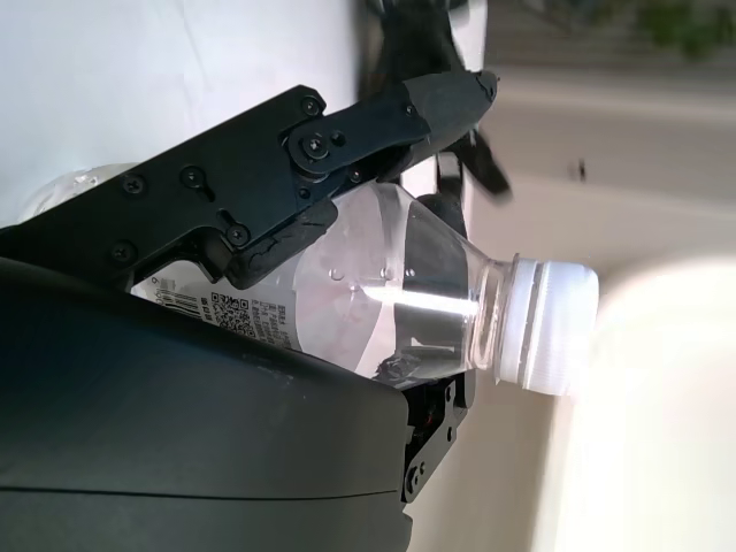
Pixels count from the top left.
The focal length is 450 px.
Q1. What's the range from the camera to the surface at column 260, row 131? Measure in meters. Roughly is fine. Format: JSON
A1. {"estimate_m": 0.08}

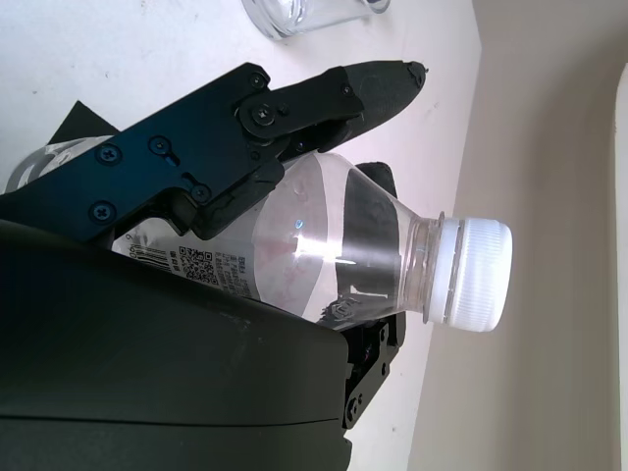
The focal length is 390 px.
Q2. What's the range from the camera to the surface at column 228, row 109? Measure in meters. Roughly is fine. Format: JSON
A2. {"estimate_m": 0.08}

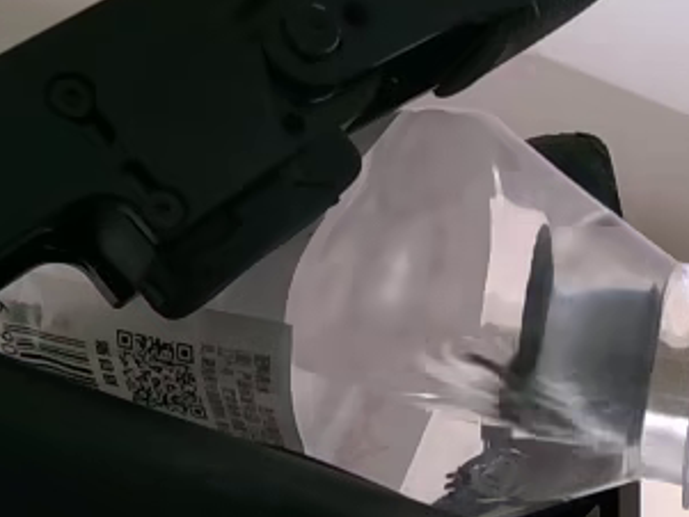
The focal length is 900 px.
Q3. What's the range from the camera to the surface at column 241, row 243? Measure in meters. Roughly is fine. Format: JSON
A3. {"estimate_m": 0.08}

